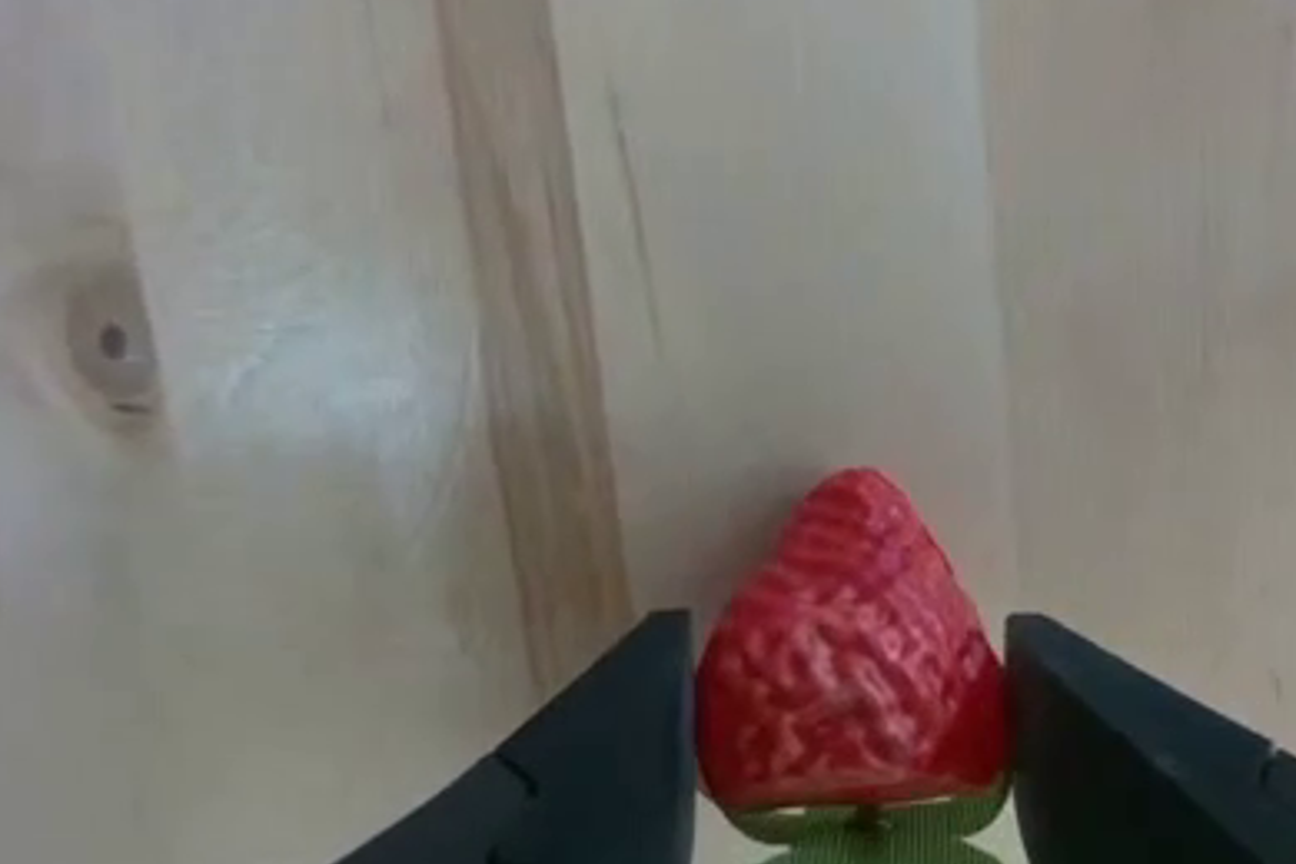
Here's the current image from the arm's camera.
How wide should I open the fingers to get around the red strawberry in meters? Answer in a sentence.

I'd put it at 0.025 m.

